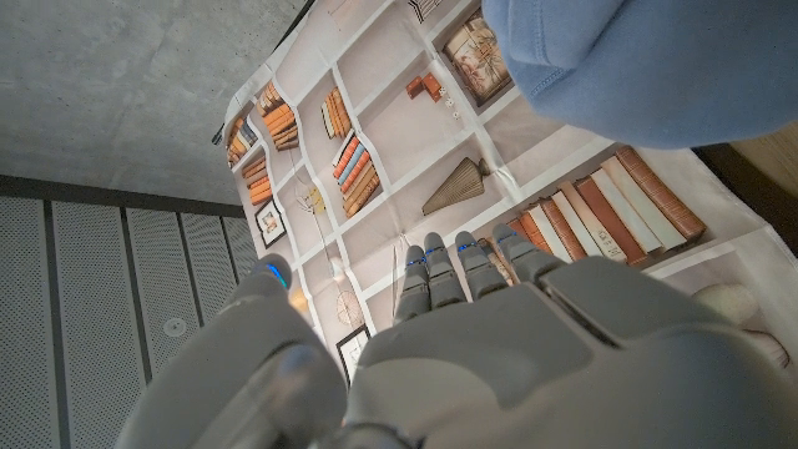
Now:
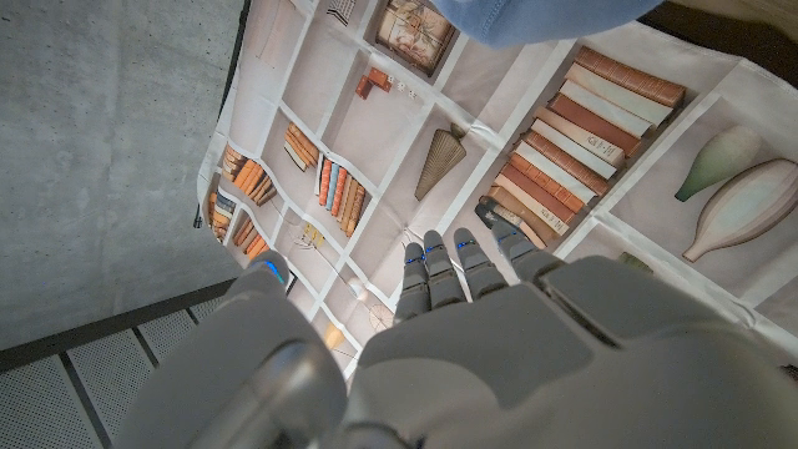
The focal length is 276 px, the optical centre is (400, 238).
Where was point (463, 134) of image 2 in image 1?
[487, 173]
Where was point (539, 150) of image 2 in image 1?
[551, 220]
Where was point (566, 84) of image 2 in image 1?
[599, 171]
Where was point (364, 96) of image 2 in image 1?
[412, 96]
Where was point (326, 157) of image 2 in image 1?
[355, 135]
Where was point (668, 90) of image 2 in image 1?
[690, 221]
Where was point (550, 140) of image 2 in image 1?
[564, 216]
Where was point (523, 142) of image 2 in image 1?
[538, 206]
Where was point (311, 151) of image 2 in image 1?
[344, 123]
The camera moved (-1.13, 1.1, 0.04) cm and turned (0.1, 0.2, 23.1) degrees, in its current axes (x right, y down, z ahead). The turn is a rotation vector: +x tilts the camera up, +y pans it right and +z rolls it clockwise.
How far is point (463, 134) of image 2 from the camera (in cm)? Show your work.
In image 1: (487, 173)
Lens distortion: small, but non-square pixels can throw off triangulation
Depth by eye ≈ 46.2 cm
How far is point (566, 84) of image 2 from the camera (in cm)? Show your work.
In image 1: (599, 171)
Lens distortion: small, but non-square pixels can throw off triangulation
Depth by eye ≈ 38.6 cm
